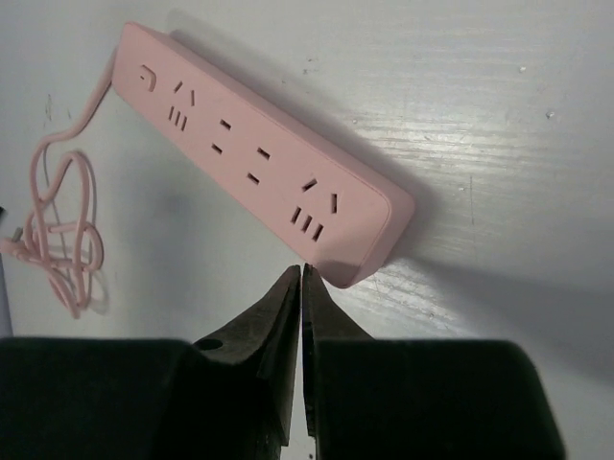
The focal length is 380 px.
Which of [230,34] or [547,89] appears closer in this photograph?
[547,89]

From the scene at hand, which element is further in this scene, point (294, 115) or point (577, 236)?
point (294, 115)

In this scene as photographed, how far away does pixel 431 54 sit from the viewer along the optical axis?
13.8cm

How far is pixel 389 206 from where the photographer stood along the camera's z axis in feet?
0.42

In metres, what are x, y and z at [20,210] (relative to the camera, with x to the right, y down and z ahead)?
(-0.369, -0.022, 0.467)

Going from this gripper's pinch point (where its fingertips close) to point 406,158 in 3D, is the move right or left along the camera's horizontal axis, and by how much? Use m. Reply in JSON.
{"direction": "right", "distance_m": 0.042}

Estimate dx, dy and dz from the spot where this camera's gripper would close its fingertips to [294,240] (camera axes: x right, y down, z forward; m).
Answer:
(-0.003, -0.013, 0.007)

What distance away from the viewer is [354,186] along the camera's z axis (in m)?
0.14

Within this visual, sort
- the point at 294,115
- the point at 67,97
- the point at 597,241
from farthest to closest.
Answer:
the point at 67,97 > the point at 294,115 > the point at 597,241

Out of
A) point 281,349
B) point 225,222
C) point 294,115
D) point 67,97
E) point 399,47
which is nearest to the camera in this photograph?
point 281,349

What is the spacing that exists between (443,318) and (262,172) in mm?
97

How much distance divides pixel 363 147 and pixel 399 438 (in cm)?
14.4

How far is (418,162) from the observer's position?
14.8 cm

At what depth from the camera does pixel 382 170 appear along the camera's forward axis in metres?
0.16

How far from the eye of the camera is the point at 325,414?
1.18 inches

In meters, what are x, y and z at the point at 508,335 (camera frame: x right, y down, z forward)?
(0.072, 0.040, 0.137)

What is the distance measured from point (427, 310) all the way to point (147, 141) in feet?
0.72

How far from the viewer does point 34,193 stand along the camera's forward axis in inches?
16.51

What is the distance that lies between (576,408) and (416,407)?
135 millimetres

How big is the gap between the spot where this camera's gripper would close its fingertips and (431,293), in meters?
0.05

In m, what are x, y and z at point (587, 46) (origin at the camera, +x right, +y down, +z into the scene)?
(0.081, -0.054, 0.111)

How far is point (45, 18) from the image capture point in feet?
1.10

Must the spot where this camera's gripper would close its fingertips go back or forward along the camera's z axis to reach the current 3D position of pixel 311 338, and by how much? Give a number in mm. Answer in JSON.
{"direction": "back", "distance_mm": 68}

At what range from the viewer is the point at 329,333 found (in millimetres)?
83

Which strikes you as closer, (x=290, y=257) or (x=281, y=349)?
(x=281, y=349)

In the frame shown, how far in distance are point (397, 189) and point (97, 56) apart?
0.28 m

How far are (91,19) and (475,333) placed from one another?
0.34 metres
